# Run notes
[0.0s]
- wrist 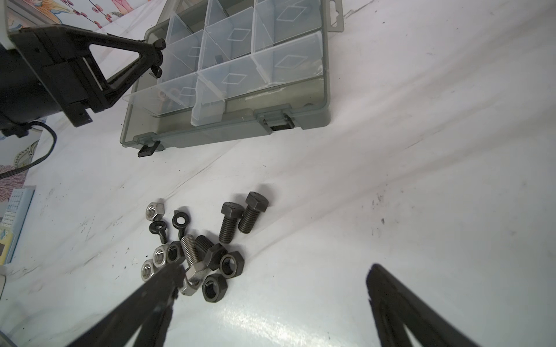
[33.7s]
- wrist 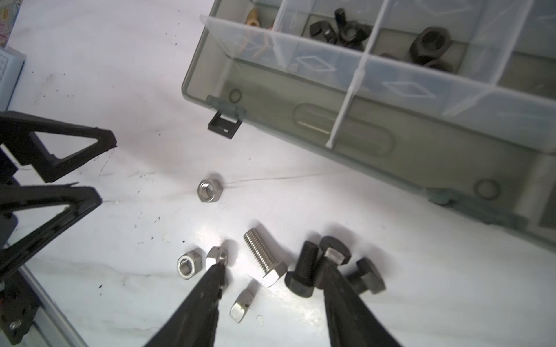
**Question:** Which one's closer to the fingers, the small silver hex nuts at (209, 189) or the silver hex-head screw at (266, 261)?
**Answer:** The silver hex-head screw.

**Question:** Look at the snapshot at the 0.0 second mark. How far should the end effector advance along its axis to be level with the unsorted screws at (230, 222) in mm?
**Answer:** About 104 millimetres.

